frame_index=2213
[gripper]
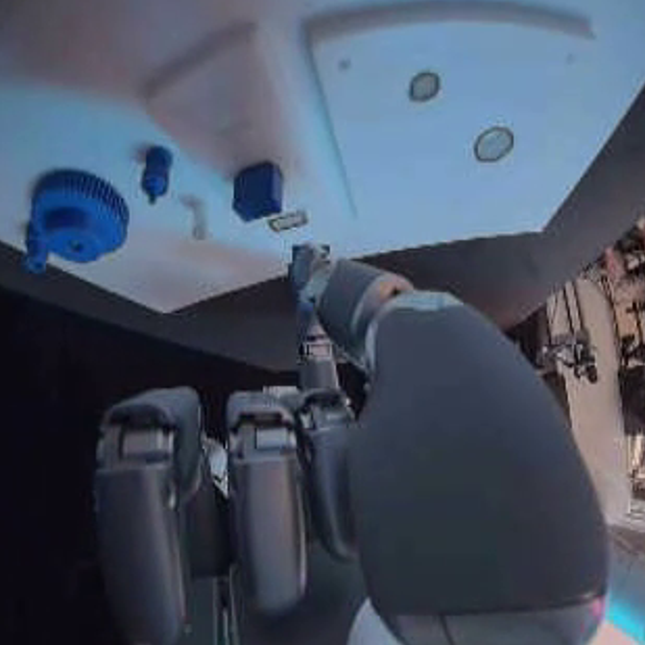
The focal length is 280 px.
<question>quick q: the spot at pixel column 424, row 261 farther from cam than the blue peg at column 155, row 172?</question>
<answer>Yes</answer>
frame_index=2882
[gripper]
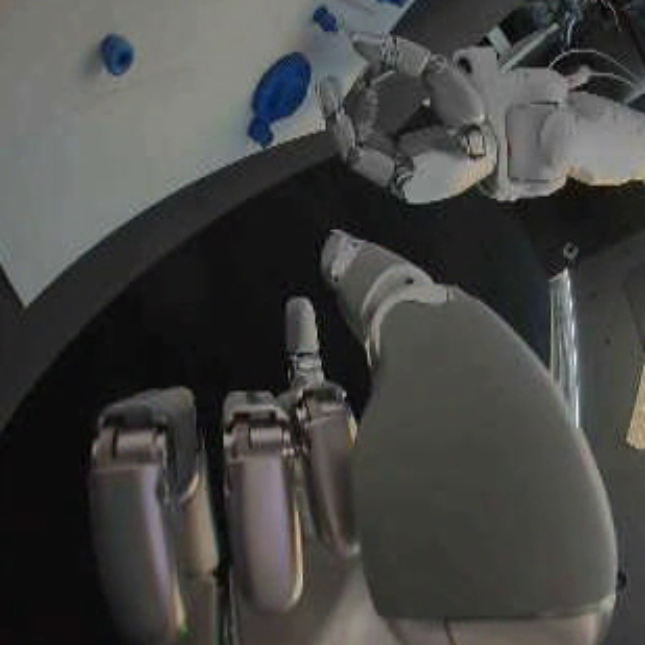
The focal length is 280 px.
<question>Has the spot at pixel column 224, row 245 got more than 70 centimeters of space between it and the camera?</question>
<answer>No</answer>
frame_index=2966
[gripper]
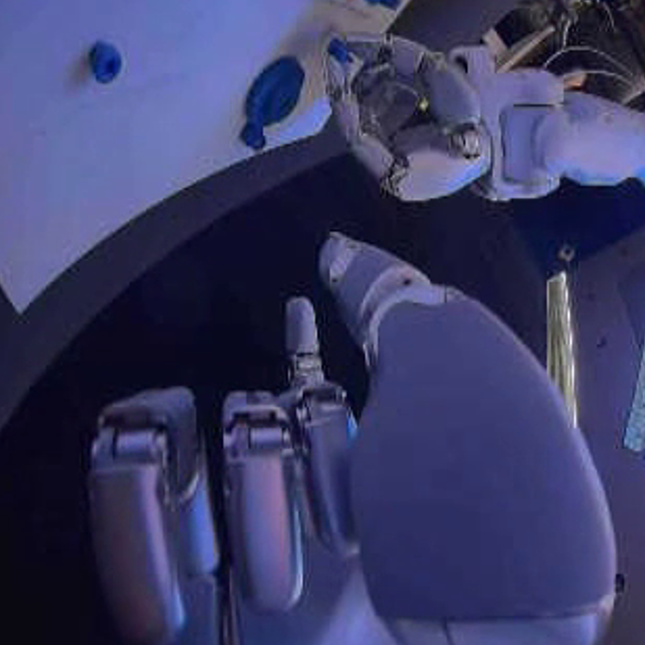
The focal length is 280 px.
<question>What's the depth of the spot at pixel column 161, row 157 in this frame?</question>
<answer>19.3 centimeters.</answer>
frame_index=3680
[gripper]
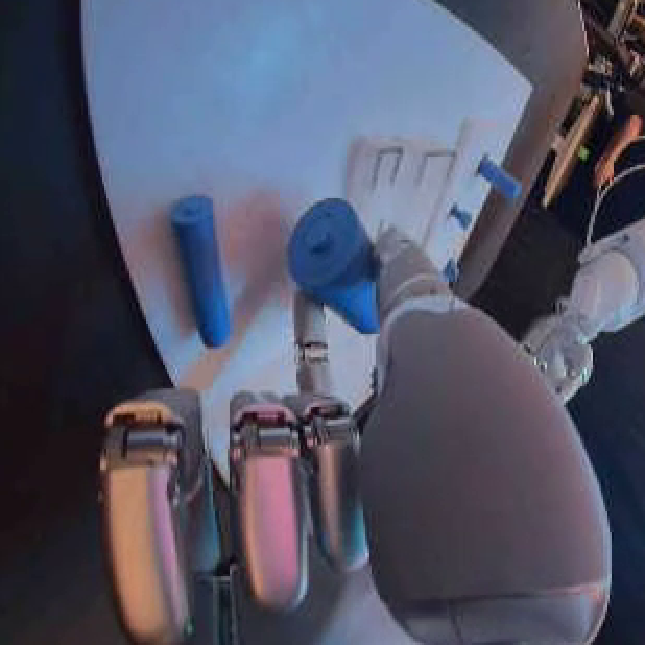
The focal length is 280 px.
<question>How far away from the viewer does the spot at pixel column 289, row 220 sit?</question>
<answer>I'd estimate 13.4 centimeters.</answer>
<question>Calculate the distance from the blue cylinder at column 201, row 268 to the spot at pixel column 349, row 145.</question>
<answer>About 8.5 centimeters apart.</answer>
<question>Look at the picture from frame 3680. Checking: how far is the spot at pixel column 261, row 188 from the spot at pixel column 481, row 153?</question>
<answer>I'd say 21.6 centimeters.</answer>
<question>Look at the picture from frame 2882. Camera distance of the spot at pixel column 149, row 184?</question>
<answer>Approximately 20.1 centimeters.</answer>
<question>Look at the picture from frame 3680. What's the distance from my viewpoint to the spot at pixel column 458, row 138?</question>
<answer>About 18.8 centimeters from the camera.</answer>
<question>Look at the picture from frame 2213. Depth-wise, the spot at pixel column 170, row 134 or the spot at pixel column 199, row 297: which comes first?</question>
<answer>the spot at pixel column 170, row 134</answer>
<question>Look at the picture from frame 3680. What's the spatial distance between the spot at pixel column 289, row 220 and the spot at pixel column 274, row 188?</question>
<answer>Looks like 1.8 centimeters.</answer>
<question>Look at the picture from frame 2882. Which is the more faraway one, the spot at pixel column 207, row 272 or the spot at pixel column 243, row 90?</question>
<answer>The more distant is the spot at pixel column 207, row 272.</answer>
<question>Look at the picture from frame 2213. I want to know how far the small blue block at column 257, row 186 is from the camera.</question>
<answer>The depth is 12.8 centimeters.</answer>
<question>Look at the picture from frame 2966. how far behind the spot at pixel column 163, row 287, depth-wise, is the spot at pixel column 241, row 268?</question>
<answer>Looks like 7.1 centimeters.</answer>
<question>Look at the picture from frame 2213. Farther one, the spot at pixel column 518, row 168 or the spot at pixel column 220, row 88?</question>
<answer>The spot at pixel column 518, row 168 is more distant.</answer>
